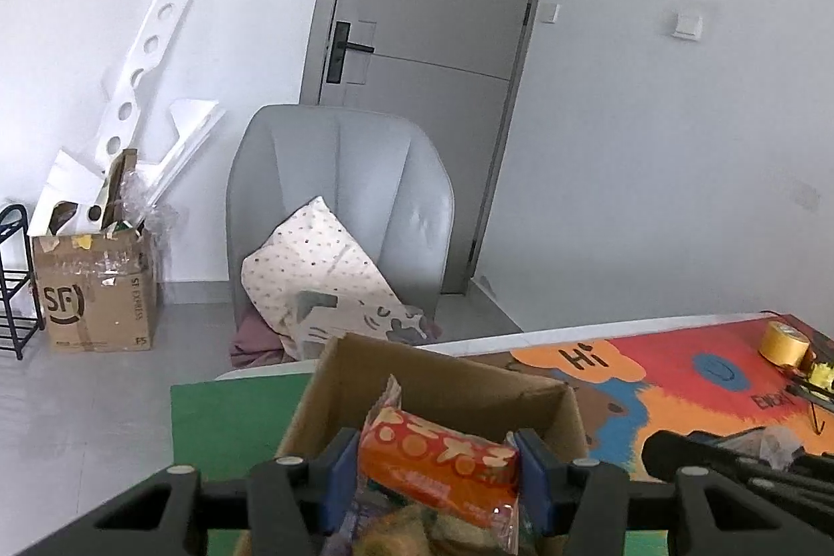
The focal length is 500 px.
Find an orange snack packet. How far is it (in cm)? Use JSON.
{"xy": [464, 476], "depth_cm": 13.5}
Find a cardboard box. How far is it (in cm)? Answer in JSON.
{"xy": [96, 282], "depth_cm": 128.5}
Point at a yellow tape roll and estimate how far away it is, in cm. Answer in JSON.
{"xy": [784, 346], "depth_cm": 63.9}
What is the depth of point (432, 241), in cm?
102.8
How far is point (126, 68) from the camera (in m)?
1.203
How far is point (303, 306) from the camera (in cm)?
86.8
